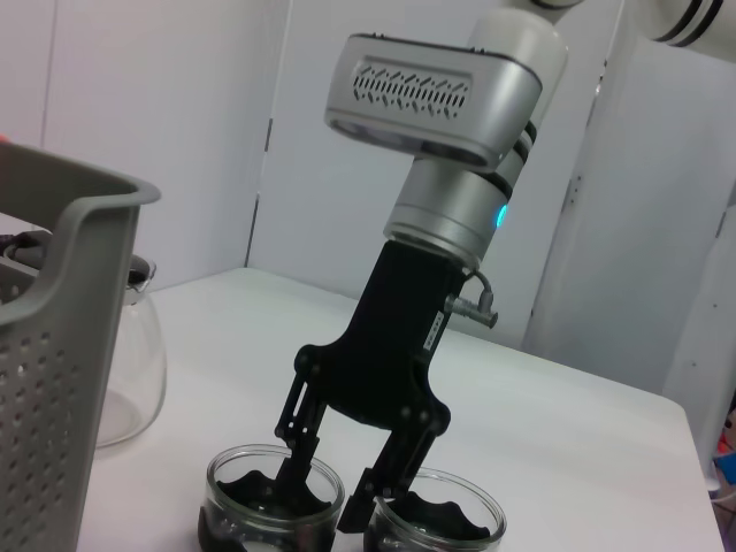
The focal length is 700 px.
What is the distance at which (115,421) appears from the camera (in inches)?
19.11

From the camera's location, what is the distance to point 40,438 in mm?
289

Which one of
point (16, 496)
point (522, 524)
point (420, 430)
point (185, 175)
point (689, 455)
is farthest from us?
point (185, 175)

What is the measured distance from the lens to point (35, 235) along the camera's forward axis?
1.610 ft

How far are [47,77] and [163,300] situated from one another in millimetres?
287

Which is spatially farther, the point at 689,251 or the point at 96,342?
the point at 689,251

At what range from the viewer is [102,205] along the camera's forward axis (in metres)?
0.272

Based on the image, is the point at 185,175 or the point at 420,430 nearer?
the point at 420,430

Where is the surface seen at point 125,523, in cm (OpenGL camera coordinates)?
(-13.3, -13.9, -40.2)

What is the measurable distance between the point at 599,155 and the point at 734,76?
17.9 centimetres

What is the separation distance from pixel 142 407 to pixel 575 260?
620 mm

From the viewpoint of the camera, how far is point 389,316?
36.3 cm

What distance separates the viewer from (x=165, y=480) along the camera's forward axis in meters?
0.453

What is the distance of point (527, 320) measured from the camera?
0.925m

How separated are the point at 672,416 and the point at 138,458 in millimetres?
585

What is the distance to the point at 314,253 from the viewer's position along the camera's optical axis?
0.981m

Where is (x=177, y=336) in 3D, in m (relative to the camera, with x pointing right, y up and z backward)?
(-0.182, -0.056, -0.699)

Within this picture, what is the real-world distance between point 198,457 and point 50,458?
19.7 centimetres

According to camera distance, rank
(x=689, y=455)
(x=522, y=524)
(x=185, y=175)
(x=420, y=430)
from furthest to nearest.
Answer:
(x=185, y=175) → (x=689, y=455) → (x=522, y=524) → (x=420, y=430)

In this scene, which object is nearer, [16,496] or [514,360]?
[16,496]

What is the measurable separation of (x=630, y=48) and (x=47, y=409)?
0.809 m

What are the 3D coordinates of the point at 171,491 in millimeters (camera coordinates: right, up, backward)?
(-118, -132, -442)

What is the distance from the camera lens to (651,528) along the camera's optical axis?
1.746 feet
